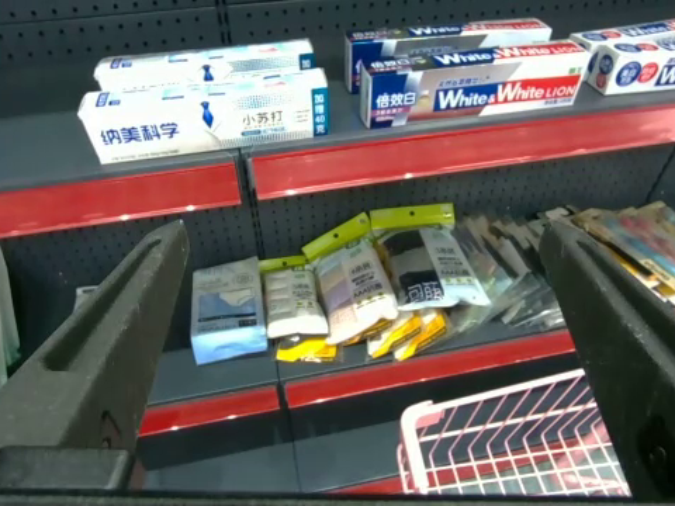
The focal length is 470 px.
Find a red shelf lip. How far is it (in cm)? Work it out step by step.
Position in the image: (310, 170)
Opposite edges: (514, 124), (519, 162)
Apparent size = sqrt((519 - 514)**2 + (162 - 124)**2) = 38 px
Real size ~ 3.8 cm
Depth = focal length * real size / apparent size = 470 * 3.8 / 38 = 47.0 cm
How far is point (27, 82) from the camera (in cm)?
56.6
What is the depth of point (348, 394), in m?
0.735
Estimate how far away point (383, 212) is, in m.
0.846
